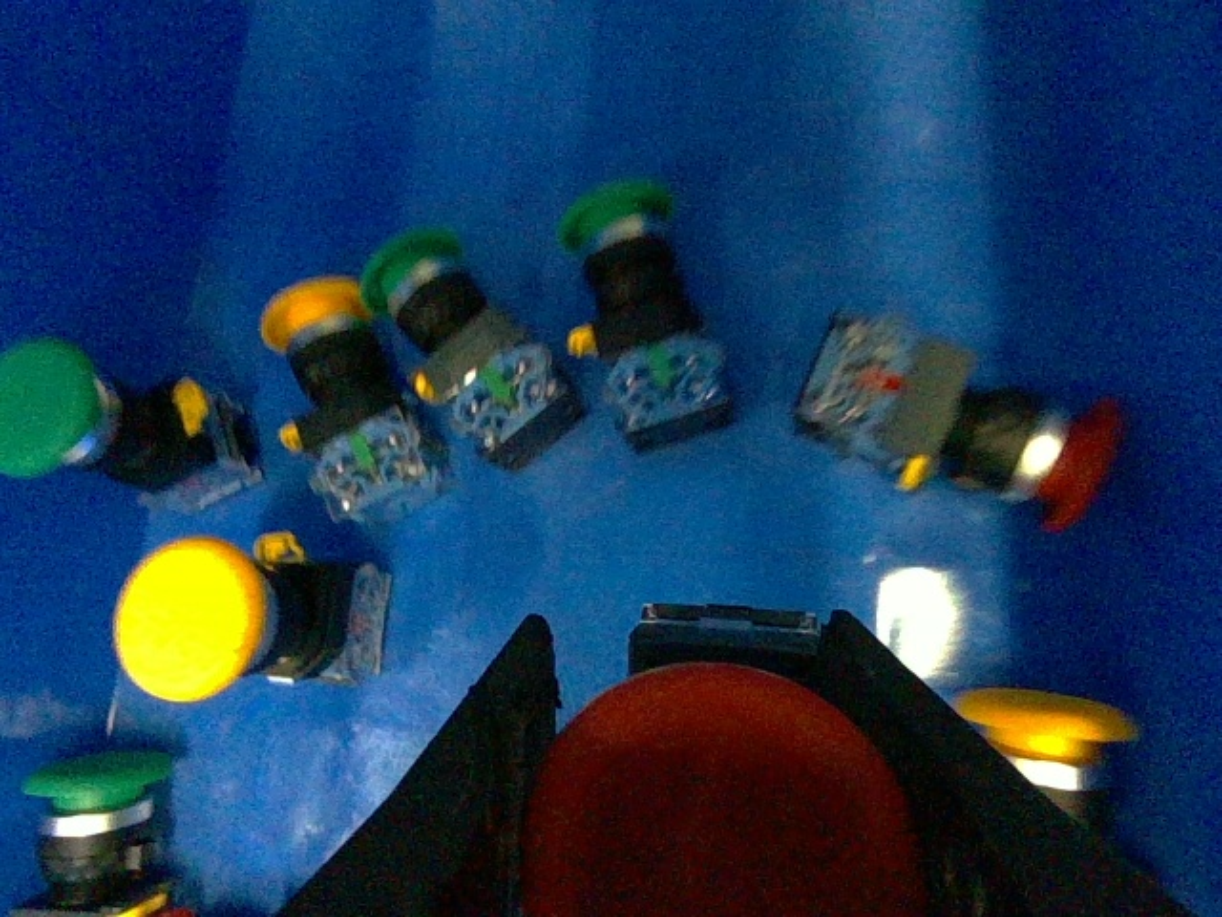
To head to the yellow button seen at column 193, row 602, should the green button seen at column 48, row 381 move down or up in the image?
Down
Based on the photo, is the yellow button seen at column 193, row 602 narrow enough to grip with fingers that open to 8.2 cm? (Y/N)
Y
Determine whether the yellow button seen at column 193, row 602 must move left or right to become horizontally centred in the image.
Right
